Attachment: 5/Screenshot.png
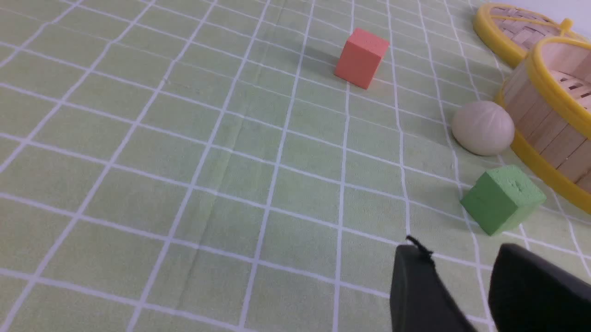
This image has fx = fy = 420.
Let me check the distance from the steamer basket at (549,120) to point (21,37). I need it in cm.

~43.9 cm

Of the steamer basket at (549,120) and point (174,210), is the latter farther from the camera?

No

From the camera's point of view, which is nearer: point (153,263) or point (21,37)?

Point (153,263)

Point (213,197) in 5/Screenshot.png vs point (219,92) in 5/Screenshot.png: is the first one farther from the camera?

No

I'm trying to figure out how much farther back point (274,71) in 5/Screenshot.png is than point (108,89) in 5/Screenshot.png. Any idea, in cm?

~7.9 cm

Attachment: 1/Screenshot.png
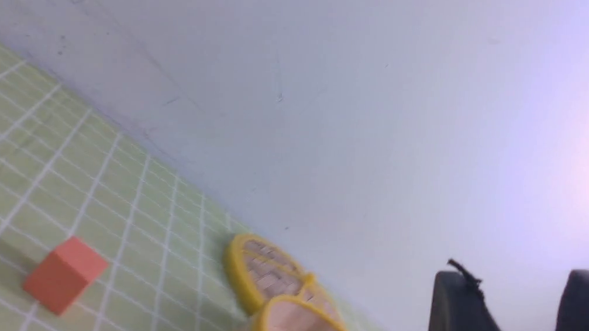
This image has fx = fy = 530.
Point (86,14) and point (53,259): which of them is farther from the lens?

Point (86,14)

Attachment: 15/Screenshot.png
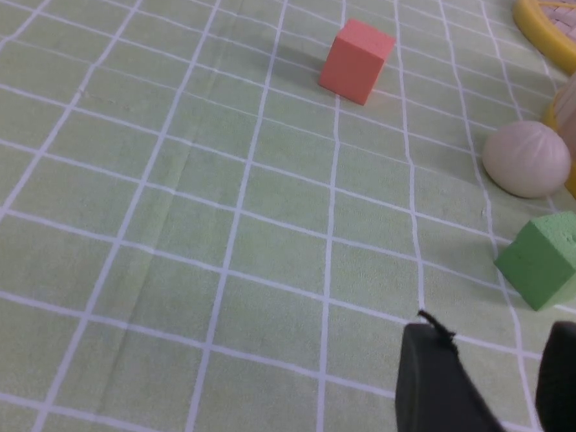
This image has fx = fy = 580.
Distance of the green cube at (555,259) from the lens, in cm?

~30.2 cm

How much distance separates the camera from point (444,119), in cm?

~43.1 cm

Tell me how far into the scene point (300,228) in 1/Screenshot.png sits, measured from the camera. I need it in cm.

~86.0 cm

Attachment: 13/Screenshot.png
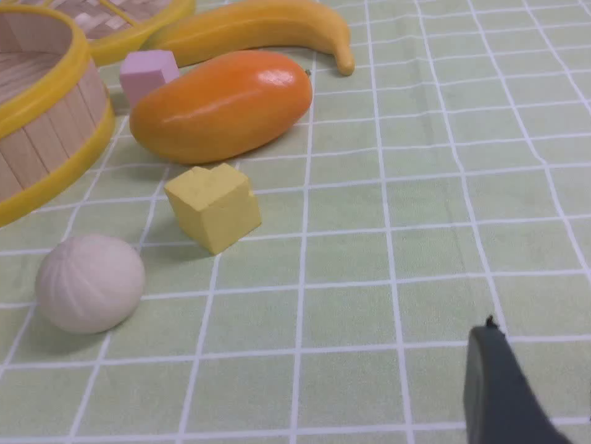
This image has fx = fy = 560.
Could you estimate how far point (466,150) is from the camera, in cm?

~36.1 cm

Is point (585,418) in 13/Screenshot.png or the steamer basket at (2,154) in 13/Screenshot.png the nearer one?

Point (585,418) in 13/Screenshot.png

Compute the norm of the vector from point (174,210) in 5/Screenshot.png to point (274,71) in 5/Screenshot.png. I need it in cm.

~18.4 cm

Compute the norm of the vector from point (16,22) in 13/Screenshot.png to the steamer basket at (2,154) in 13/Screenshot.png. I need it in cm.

~18.0 cm

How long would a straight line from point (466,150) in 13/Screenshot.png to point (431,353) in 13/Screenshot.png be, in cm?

~16.0 cm

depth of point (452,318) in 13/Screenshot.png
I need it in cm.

~26.6 cm

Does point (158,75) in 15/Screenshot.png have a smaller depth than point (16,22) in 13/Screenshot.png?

Yes

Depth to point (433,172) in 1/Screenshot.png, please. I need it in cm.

~85.4 cm

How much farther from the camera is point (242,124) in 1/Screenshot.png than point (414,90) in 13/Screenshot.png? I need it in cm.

34.7 cm

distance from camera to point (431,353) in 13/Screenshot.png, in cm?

~25.3 cm

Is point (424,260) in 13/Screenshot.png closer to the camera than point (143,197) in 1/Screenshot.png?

Yes

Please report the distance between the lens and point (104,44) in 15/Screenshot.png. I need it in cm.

~36.5 cm

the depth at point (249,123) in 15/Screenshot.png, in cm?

~35.6 cm

